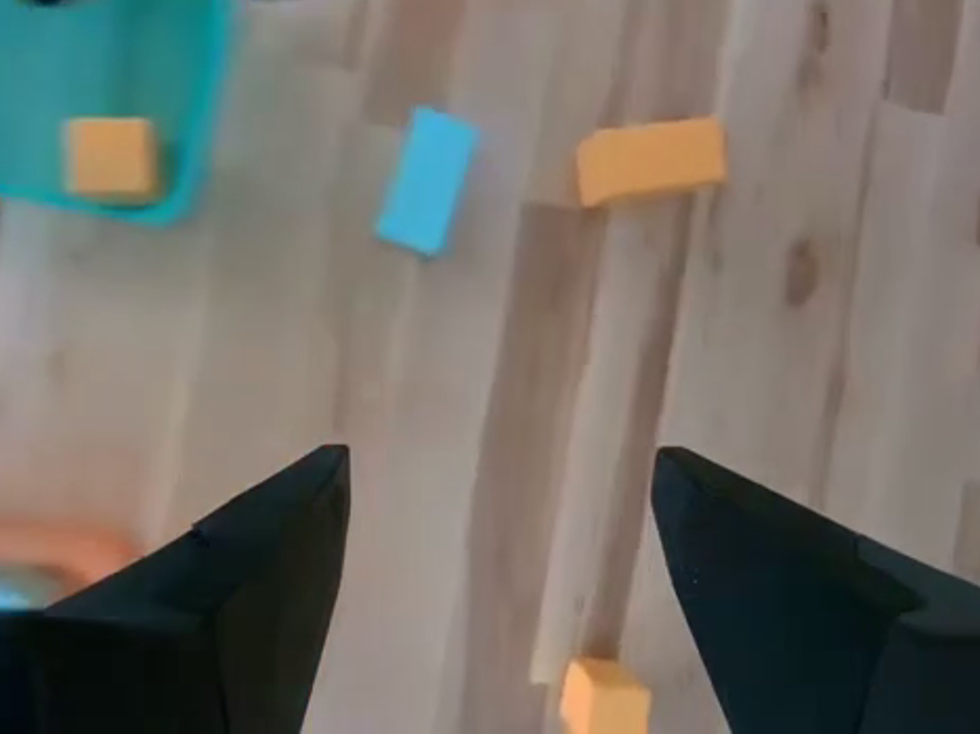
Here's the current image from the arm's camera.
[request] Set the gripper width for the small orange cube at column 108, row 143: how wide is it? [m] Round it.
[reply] 0.04 m
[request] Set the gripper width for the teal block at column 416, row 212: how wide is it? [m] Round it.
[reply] 0.03 m
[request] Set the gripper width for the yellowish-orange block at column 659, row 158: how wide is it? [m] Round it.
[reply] 0.03 m
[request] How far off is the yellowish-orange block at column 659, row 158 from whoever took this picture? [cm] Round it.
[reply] 30 cm
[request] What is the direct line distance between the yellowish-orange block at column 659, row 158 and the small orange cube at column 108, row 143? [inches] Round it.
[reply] 9 in
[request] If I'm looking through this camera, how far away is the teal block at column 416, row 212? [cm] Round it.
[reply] 30 cm
